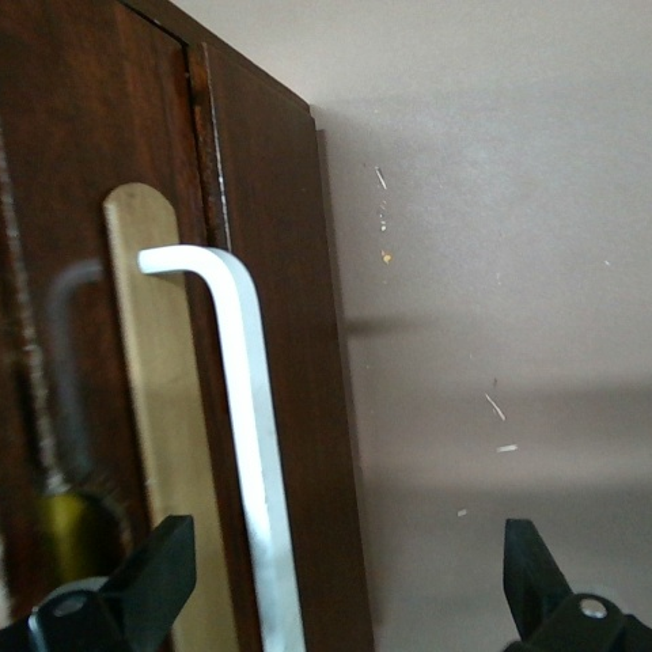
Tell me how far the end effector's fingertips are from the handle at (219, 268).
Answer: It measures 9.0 centimetres.
